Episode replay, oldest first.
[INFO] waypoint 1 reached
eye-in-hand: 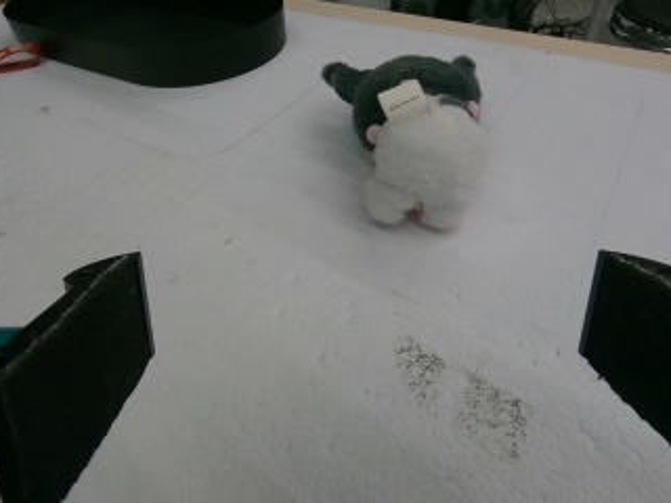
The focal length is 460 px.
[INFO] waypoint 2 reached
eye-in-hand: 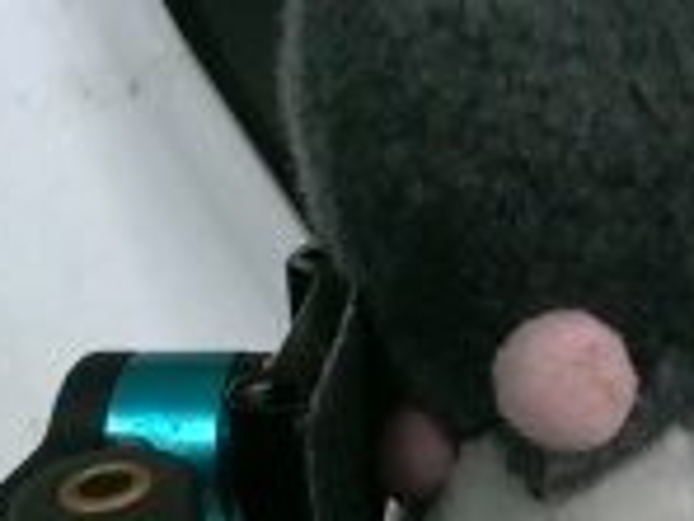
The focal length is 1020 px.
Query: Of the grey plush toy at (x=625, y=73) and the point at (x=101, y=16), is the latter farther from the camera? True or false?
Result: true
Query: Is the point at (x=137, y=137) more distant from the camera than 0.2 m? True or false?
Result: true
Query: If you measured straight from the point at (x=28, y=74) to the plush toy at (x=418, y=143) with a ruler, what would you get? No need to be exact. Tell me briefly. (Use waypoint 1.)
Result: Somewhere around 0.37 m.
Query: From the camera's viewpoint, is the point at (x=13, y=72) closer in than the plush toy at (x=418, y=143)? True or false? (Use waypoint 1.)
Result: false
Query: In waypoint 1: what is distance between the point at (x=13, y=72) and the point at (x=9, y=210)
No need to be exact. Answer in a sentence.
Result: That's roughly 0.21 m.
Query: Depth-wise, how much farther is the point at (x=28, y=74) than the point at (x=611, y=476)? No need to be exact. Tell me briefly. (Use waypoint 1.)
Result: Around 0.23 m deeper.
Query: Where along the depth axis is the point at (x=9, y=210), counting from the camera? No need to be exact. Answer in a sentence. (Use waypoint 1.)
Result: Its depth is about 0.25 m.
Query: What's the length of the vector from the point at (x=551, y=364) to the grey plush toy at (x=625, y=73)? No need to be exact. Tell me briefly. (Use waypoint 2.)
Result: Around 0.02 m.
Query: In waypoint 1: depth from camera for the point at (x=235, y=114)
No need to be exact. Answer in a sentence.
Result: Its depth is about 0.31 m.
